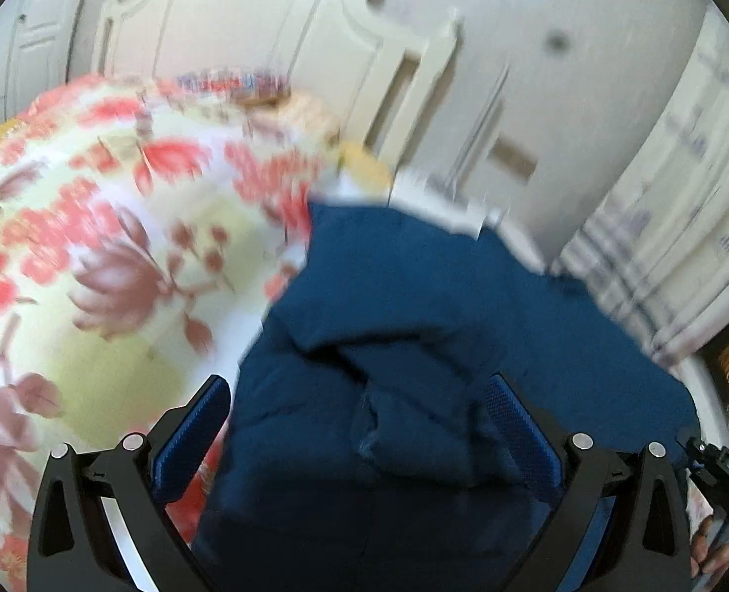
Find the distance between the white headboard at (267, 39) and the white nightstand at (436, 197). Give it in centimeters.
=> About 78 cm
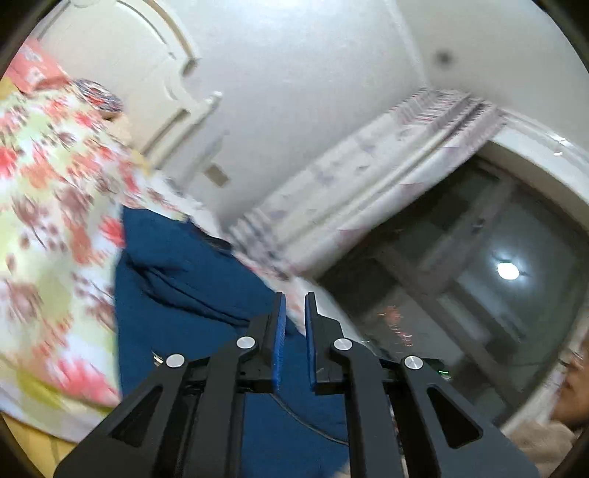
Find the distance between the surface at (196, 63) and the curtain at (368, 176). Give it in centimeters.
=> About 120 cm
